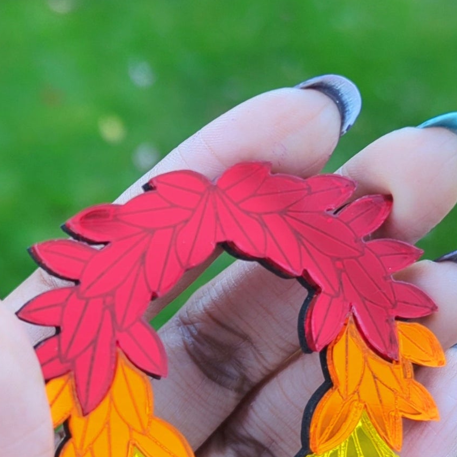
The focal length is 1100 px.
What is the depth value of the acrylic brooch seen at [135, 351]? In millimetres, please. A rough figure will do. It's roughly 133 millimetres from the lens.
camera to the spot at pixel [136, 326] distance pls
In millimetres, please. A rough figure will do. 134 millimetres, roughly.
What distance separates the spot at pixel [341, 204] from the acrylic brooch seen at [135, 351]? In millimetres, please. A rough figure will do. Approximately 36 millimetres.
The spot at pixel [98, 316] — depth? In millimetres, please. A rough figure will do. Approximately 134 millimetres.
If I'm looking through this camera, how far away is the spot at pixel [304, 195]? In millimetres, please. A rough figure will do. 145 millimetres or so.
Where along the depth axis is the spot at pixel [341, 204], counting from the camera? In millimetres, please. A rough figure will do. Maybe 147 millimetres.
